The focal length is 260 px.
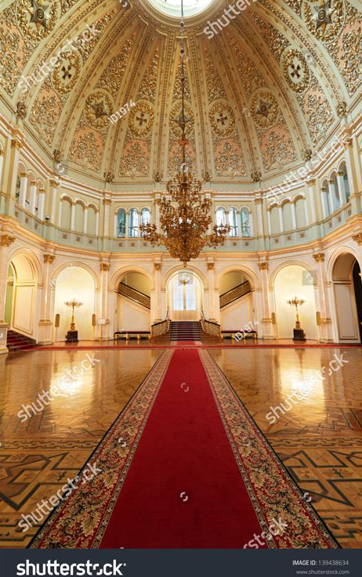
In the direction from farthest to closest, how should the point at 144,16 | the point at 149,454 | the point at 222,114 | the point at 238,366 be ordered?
the point at 222,114, the point at 144,16, the point at 238,366, the point at 149,454

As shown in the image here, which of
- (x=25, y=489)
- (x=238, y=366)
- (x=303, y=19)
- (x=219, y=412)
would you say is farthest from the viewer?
(x=303, y=19)

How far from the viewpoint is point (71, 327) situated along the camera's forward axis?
46.5 ft

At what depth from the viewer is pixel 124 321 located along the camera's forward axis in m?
16.5

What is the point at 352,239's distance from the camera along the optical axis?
33.6 feet

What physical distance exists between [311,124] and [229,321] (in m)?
11.5

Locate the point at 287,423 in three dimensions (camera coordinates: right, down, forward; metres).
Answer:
(1.17, 1.49, 2.89)

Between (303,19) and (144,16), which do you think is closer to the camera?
(303,19)

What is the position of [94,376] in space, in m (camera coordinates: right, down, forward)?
(-1.73, 1.77, 5.26)

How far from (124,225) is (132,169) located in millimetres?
3751

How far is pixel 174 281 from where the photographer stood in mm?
18489

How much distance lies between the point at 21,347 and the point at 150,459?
10.3m

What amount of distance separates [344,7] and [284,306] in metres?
12.7

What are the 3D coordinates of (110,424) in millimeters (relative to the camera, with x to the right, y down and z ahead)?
(-767, 1491, 2876)

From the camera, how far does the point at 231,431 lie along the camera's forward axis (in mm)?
2679

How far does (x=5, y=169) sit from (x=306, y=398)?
1221 cm

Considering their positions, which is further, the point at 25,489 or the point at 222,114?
the point at 222,114

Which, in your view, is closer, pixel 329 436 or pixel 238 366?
pixel 329 436

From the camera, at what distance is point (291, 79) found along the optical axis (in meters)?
13.2

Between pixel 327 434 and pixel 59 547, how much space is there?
2438mm

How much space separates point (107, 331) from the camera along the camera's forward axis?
14816 mm

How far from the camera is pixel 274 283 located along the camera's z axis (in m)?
15.2

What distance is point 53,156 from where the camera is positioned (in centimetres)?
1365
